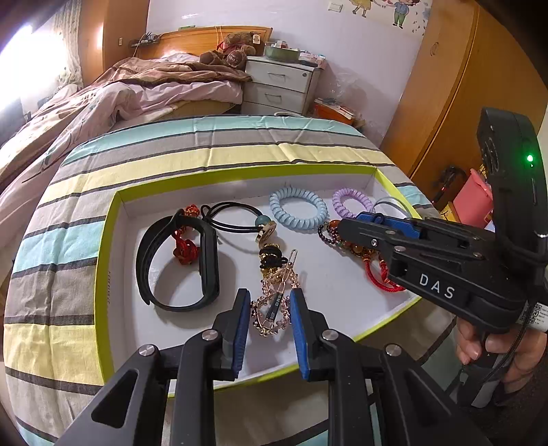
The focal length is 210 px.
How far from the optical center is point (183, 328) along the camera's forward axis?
11.7 cm

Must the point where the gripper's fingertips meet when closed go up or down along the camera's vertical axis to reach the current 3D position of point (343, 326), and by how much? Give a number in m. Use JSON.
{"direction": "down", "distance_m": 0.027}

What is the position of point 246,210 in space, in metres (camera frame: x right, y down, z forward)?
(-0.022, -0.027, 0.187)

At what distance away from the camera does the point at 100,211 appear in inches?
6.35

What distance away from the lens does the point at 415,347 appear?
0.428 feet

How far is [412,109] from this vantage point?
84.3 cm

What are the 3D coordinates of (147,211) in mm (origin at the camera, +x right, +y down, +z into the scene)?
(-110, -25, 163)

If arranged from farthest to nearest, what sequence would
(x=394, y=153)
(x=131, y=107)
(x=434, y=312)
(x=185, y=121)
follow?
(x=394, y=153) > (x=131, y=107) > (x=185, y=121) > (x=434, y=312)

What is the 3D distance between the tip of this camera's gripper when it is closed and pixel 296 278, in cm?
2.8

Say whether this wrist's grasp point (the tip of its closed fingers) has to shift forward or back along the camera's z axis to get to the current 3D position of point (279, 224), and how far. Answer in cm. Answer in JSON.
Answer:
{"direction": "forward", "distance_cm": 5.2}

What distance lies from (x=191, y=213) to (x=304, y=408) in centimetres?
16.3

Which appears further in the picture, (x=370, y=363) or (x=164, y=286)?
(x=164, y=286)

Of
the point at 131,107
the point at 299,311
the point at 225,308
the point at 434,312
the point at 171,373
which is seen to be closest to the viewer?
the point at 171,373

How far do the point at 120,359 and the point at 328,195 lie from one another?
23.5 centimetres

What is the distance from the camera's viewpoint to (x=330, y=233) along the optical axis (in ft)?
0.61

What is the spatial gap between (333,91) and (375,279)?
4.952 feet

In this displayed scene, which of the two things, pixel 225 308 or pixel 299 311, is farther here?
pixel 225 308

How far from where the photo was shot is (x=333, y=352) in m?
0.07

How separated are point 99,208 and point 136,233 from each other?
7.0cm

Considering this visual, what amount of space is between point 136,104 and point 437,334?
980 millimetres

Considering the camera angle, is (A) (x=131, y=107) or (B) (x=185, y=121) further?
(A) (x=131, y=107)

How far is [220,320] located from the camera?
0.300 feet

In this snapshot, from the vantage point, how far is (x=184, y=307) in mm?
116

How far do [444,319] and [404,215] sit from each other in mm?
123

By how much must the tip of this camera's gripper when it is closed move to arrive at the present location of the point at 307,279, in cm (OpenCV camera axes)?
(2.7, -0.5, 2.4)

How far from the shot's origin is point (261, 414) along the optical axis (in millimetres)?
94

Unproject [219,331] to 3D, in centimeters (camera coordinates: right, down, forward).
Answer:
(-2.2, 3.8, 8.1)
